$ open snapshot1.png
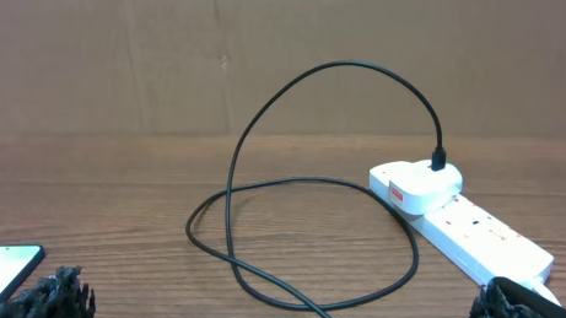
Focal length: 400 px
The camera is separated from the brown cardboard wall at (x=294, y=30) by 56.6 centimeters.
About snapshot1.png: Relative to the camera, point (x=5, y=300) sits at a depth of 35.0 centimeters.
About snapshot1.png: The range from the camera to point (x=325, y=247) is 39.1 centimeters.
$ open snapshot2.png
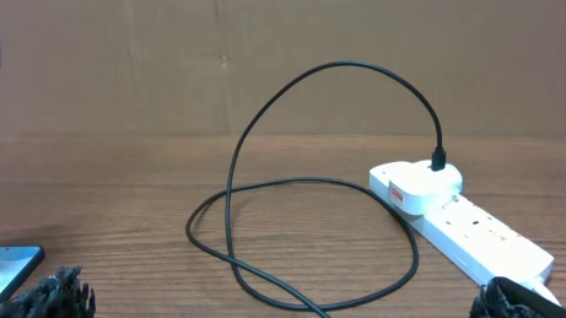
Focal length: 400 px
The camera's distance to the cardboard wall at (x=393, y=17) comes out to 54.1 centimeters.
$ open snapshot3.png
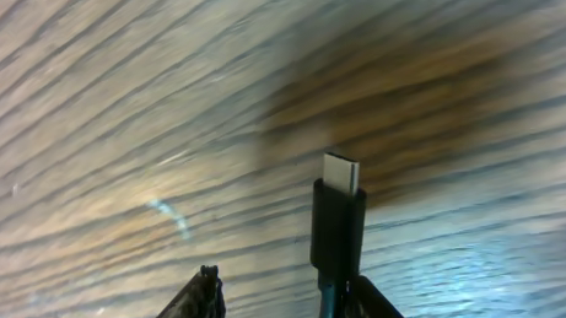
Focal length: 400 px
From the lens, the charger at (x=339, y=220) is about 10.0 centimeters away.
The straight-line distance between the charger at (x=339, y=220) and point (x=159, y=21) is 7.5 centimeters.
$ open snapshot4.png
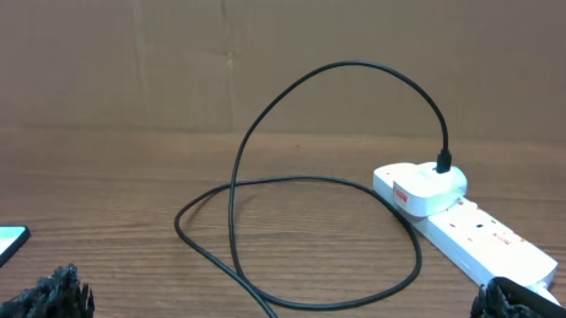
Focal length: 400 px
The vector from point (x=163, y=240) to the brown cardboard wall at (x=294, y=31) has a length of 34.7 centimeters.
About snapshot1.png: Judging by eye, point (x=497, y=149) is 55.7 centimeters from the camera.
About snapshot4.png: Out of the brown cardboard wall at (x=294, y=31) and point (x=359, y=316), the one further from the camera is the brown cardboard wall at (x=294, y=31).
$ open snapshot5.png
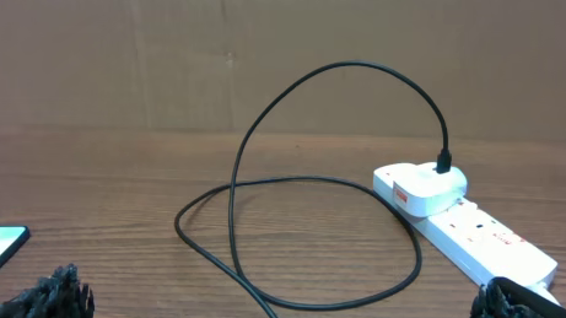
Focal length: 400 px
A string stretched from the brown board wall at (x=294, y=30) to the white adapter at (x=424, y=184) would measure 31.2 centimeters.
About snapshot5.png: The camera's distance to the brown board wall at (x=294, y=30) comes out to 57.8 centimeters.
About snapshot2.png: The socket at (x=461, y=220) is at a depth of 37.1 centimeters.
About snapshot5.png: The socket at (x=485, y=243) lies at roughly 34.8 centimeters from the camera.
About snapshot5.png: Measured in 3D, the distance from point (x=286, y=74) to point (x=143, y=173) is 25.3 centimeters.
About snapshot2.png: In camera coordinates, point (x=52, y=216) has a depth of 46.5 centimeters.
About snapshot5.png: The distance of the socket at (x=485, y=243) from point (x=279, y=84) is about 37.7 centimeters.
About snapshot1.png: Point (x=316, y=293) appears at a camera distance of 33.8 centimeters.
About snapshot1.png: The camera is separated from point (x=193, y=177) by 53.2 centimeters.
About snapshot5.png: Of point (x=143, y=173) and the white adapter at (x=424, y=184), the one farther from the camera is point (x=143, y=173).
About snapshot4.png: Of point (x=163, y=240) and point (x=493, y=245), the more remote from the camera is point (x=163, y=240).
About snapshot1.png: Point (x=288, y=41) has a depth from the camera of 57.4 centimeters.
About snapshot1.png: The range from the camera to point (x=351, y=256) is 37.8 centimeters.
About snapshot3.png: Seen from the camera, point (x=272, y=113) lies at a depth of 11.4 centimeters.
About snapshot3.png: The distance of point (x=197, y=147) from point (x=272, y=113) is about 2.7 centimeters.
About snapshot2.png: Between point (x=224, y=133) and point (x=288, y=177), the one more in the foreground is point (x=288, y=177).
